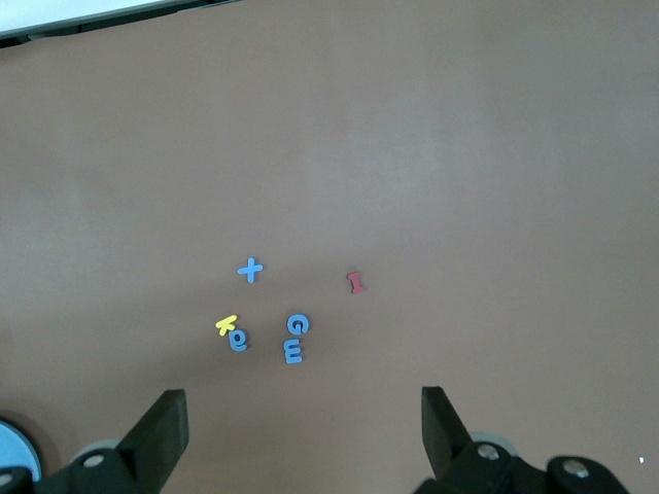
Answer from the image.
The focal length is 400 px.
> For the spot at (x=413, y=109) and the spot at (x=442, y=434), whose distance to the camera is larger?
The spot at (x=413, y=109)
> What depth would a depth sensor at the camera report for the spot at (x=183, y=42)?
Approx. 57.6 centimeters
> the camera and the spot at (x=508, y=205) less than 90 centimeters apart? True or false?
True
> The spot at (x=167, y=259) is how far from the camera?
Approx. 60.0 centimeters
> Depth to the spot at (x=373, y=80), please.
Approx. 58.1 centimeters
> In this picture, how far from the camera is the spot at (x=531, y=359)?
Approx. 61.2 centimeters
